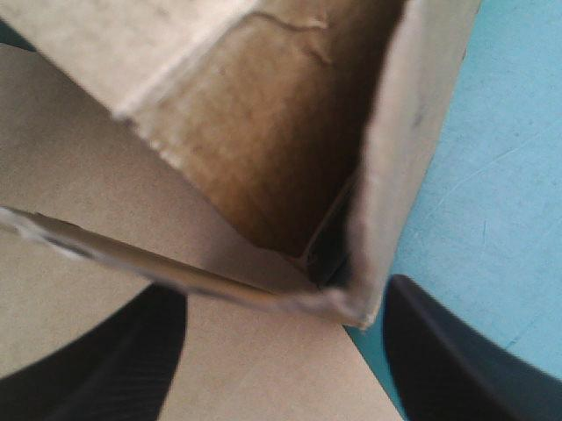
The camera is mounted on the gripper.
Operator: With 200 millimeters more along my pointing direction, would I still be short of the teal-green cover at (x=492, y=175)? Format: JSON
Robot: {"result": false}
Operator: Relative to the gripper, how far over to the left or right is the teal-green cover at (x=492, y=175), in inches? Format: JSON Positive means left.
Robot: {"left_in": -4.3}
